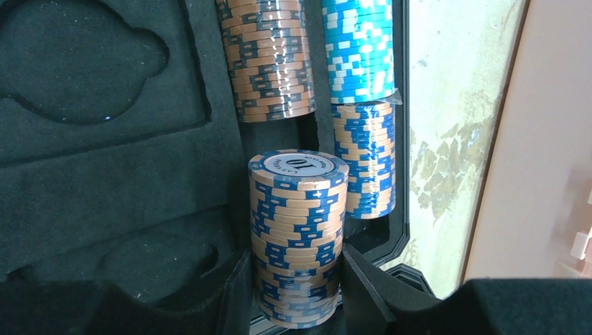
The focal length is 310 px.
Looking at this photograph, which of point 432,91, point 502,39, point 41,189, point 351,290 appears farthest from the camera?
point 502,39

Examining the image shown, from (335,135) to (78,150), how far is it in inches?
4.71

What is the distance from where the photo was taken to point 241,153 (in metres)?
0.15

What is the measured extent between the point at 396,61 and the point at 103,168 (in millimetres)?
158

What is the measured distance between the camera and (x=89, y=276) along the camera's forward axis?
5.95 inches

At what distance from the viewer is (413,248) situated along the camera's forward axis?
0.32 metres

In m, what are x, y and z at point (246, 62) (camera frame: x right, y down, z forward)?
(-0.021, -0.044, 0.132)

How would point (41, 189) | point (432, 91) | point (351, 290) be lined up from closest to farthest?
1. point (351, 290)
2. point (41, 189)
3. point (432, 91)

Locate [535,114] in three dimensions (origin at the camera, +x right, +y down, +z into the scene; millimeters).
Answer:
(221, -49, 280)

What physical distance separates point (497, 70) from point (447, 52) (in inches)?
2.97

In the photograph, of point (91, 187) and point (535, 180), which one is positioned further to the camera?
point (535, 180)

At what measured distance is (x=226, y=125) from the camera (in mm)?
146

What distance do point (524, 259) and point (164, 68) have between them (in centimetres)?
34.4

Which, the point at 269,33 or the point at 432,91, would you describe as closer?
the point at 269,33

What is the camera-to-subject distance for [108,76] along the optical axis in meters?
0.14

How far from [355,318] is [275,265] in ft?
0.13

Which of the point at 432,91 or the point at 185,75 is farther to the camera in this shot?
the point at 432,91

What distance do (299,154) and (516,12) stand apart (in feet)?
0.97

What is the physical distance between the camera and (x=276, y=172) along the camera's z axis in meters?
0.11

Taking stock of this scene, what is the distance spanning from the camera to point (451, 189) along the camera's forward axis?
317 mm

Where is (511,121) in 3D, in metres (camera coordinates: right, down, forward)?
(0.214, -0.046, 0.303)

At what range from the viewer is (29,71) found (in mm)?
126

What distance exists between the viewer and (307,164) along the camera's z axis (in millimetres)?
124
